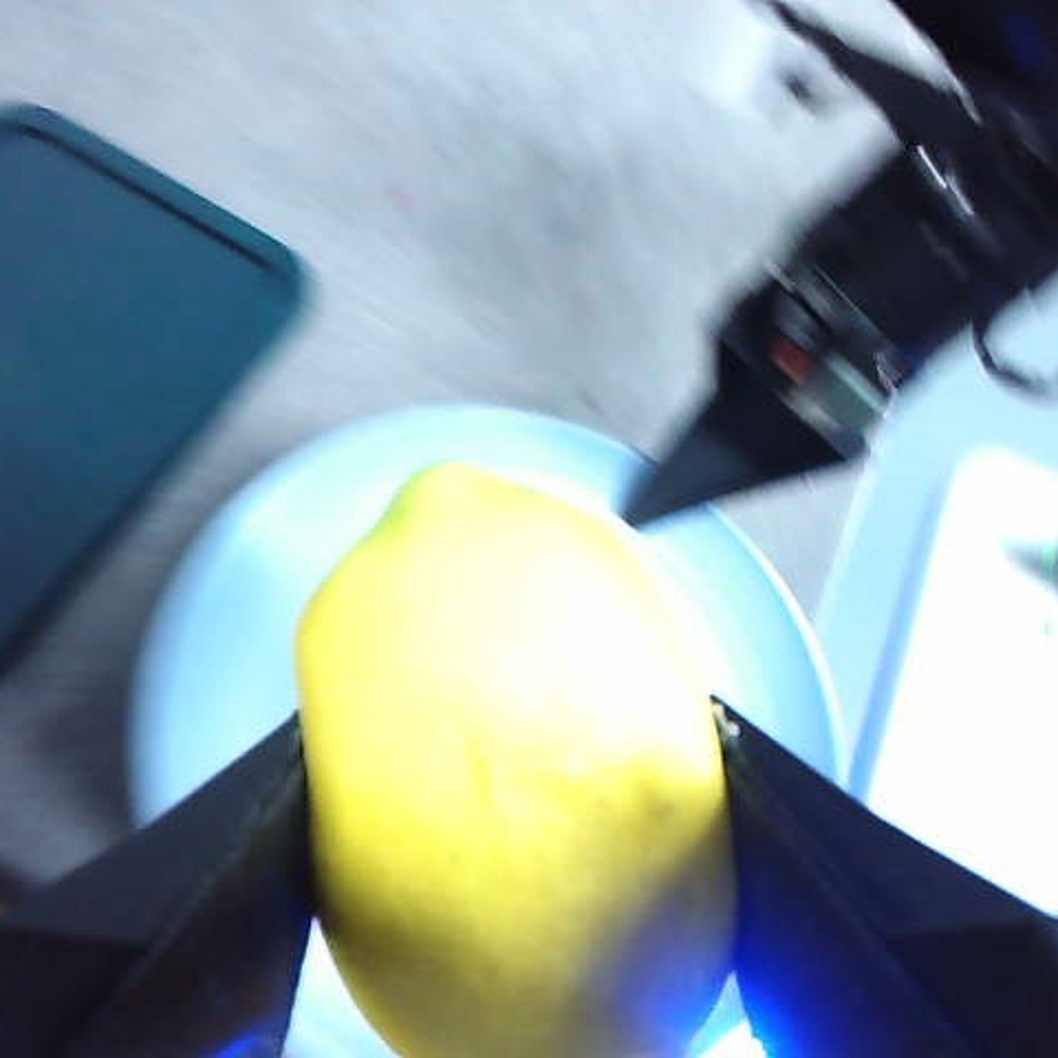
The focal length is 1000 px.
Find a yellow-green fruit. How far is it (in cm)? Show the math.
Pixel: (514, 772)
Edges: (309, 782), (718, 745)
Size in pixels = √((718 - 309)² + (782 - 745)²) = 411 px
Physical size ≈ 4.5 cm
Distance from the camera = focal length · physical size / size in pixels = 1000 · 4.5 / 411 = 10.9 cm
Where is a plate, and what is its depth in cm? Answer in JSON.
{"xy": [217, 684], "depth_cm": 34.6}
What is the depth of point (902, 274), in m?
0.26
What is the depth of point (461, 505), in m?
0.12
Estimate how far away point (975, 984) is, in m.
0.07
